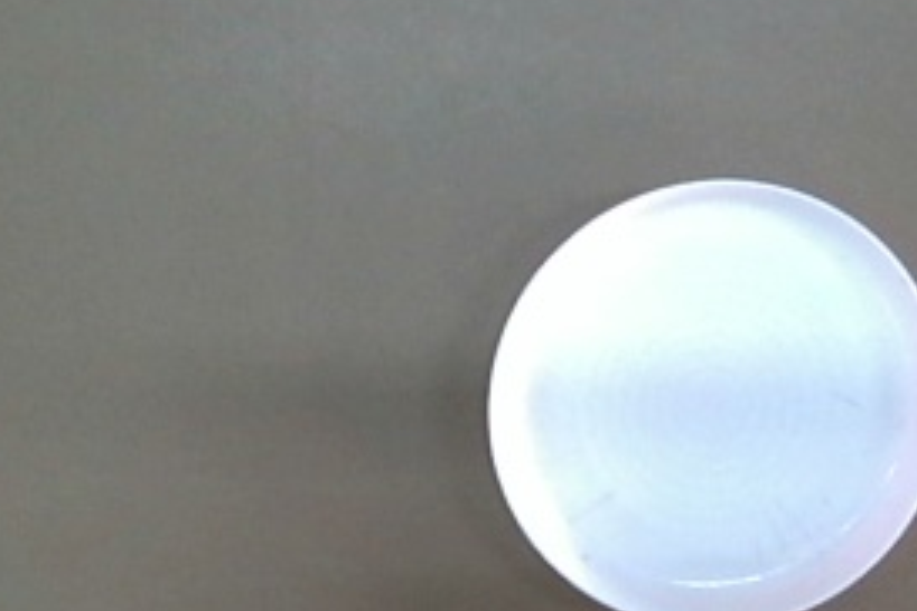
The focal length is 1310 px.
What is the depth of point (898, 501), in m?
0.539
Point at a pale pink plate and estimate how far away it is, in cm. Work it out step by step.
Position in the image: (717, 407)
Opposite edges: (554, 570), (882, 243)
Span in pixels = √((882 − 554)² + (570 − 243)²) = 463 px
Real span ≈ 18.7 cm
Distance = focal length × real span ÷ span in pixels = 1310 × 18.7 ÷ 463 = 52.9 cm
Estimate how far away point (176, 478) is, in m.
0.550
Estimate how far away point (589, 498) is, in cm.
55.1
